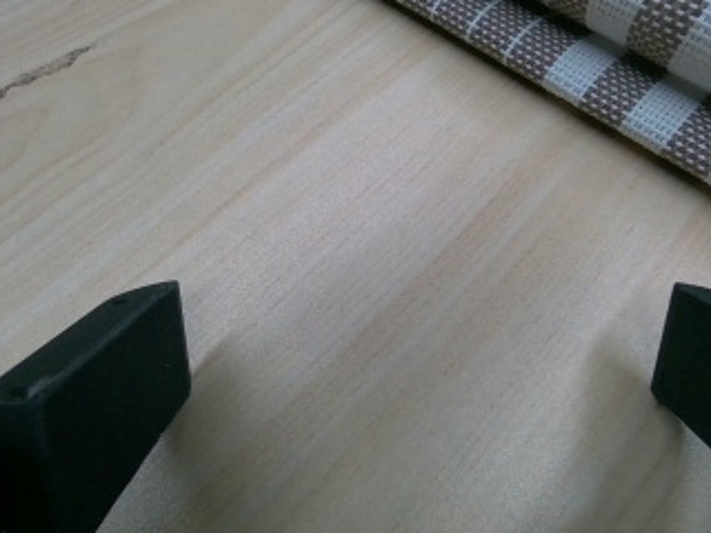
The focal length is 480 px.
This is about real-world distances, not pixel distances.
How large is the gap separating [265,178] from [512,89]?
0.072 meters

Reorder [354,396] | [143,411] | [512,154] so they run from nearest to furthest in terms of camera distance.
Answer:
[143,411]
[354,396]
[512,154]

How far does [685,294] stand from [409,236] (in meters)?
0.056

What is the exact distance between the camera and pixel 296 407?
0.096 m

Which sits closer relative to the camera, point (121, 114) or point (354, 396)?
point (354, 396)

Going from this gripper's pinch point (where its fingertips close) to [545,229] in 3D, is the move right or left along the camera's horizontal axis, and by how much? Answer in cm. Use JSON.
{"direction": "right", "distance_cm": 2.9}

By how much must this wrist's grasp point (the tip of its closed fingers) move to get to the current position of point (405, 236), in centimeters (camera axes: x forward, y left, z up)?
(0.0, 0.4, 1.3)

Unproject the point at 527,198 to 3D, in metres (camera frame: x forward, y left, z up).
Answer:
(0.115, -0.042, 0.017)

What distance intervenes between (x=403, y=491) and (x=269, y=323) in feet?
0.141

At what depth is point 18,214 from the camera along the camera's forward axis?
0.389 ft

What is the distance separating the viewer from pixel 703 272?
0.105m

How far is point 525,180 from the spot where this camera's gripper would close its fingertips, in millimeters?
39

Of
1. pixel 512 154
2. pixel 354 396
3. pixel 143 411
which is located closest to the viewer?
pixel 143 411

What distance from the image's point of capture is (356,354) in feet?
0.328

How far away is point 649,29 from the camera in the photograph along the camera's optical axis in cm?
10.5

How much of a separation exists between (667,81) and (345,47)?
86mm

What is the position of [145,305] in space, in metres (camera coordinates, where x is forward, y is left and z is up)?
(0.073, 0.031, -0.006)

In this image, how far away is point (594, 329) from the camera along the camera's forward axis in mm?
100

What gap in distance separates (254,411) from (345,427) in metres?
0.018

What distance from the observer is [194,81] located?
5.39 inches

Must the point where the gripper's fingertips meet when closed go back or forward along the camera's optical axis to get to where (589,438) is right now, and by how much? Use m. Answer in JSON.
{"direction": "back", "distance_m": 0.021}

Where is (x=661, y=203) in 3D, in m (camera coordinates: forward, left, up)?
(0.113, -0.074, 0.015)

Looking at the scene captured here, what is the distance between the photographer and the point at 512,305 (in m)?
0.103

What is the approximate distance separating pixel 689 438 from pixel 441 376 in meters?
0.049

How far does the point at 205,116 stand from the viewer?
0.131 m

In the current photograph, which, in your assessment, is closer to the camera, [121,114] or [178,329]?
[178,329]

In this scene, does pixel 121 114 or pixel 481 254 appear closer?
pixel 481 254
